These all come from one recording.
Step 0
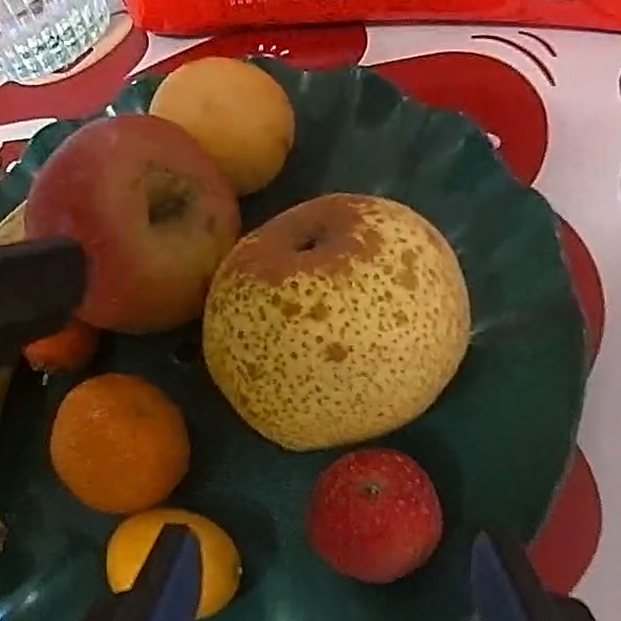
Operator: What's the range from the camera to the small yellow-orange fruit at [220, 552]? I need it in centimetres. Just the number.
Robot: 15.6
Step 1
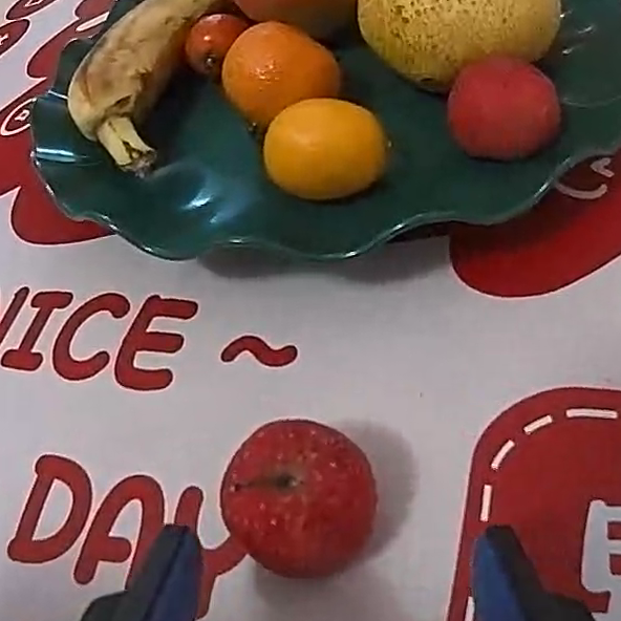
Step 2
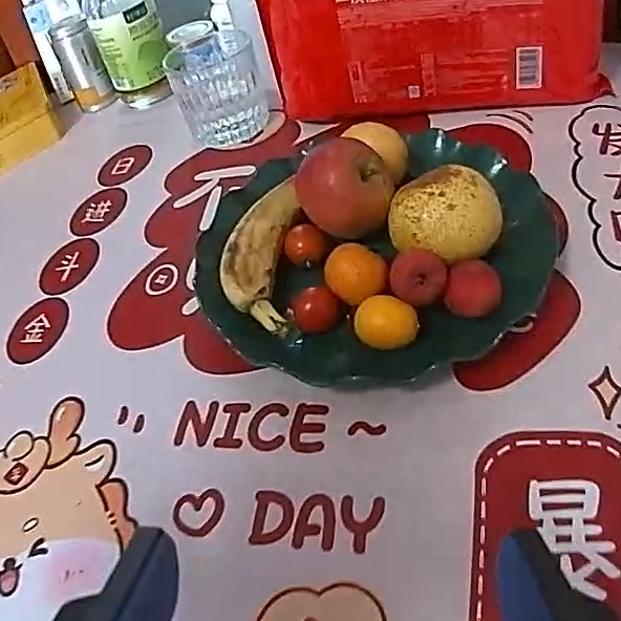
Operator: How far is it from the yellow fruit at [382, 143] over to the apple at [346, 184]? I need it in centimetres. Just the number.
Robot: 6.8
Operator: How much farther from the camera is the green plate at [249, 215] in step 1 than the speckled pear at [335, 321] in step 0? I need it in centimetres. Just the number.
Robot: 3.8
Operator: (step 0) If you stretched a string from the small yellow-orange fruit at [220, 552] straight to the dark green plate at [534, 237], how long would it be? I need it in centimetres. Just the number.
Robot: 12.8
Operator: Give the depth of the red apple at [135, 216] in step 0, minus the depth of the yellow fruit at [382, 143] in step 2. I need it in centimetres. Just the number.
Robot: -26.5
